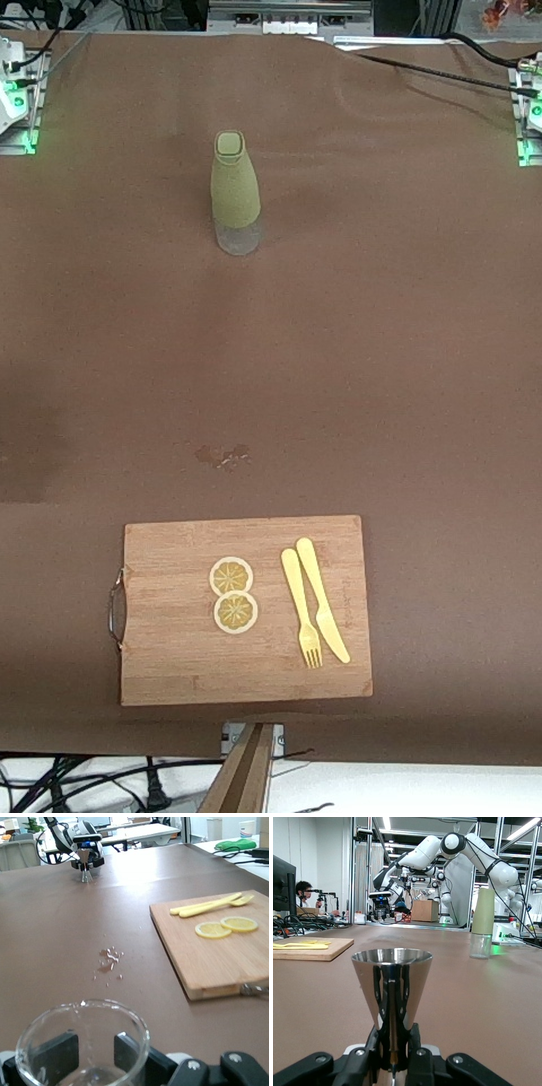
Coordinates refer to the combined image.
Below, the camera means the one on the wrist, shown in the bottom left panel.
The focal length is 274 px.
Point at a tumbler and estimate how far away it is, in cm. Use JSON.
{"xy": [82, 1051], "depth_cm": 14.4}
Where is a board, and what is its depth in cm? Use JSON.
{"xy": [258, 945], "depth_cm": 38.6}
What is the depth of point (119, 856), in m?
1.494
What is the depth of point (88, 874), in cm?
103.6
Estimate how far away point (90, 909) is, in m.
0.705
